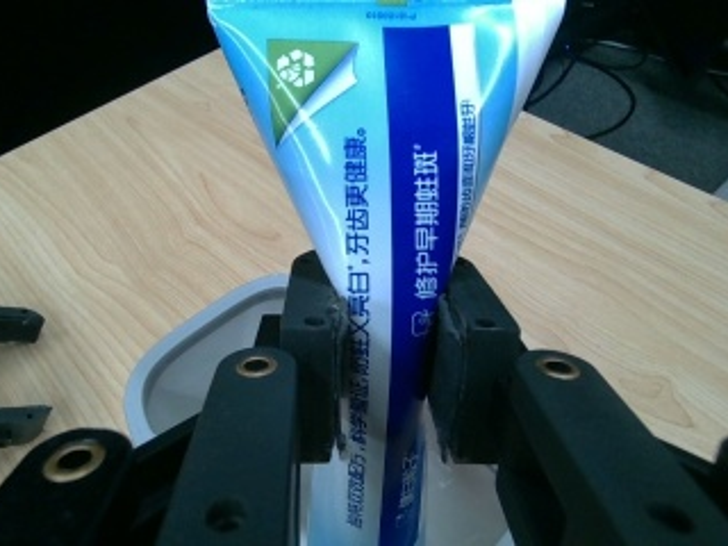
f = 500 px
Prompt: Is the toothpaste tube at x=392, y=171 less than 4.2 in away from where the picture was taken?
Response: Yes.

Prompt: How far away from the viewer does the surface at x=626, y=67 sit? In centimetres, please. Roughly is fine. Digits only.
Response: 160

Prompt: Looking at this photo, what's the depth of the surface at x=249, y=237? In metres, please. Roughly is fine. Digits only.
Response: 0.33

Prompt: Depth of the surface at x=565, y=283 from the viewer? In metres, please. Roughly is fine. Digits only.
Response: 0.31

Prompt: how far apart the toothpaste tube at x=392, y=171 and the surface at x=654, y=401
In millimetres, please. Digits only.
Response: 253

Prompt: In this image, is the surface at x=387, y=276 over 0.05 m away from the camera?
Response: Yes.

